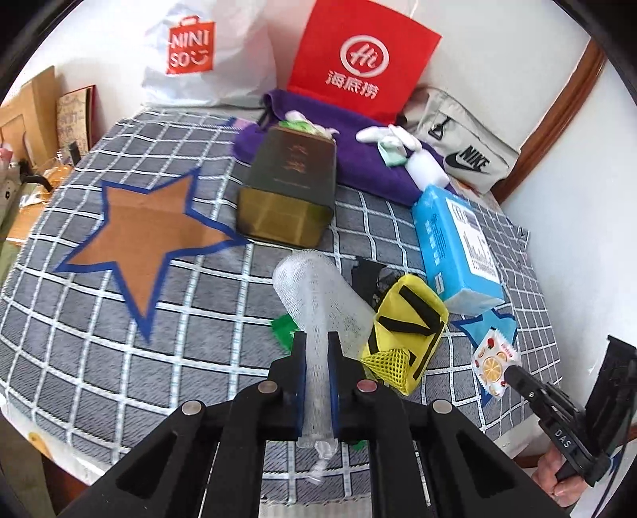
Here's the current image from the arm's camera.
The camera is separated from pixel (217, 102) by 30.9 cm.
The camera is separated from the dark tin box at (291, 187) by 18.3 cm.
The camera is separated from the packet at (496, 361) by 18.7 cm.
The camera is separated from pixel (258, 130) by 25.3 cm.
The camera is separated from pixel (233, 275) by 19.9 cm.
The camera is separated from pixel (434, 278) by 25.5 cm.
